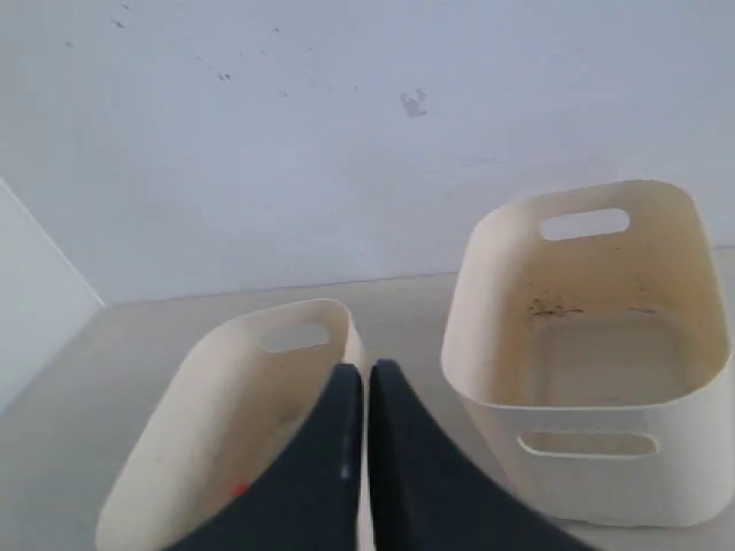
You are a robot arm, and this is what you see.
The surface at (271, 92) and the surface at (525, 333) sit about 397 mm from each other.
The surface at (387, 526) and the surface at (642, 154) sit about 580 mm from each other.
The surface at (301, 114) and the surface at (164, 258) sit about 402 mm from each other.
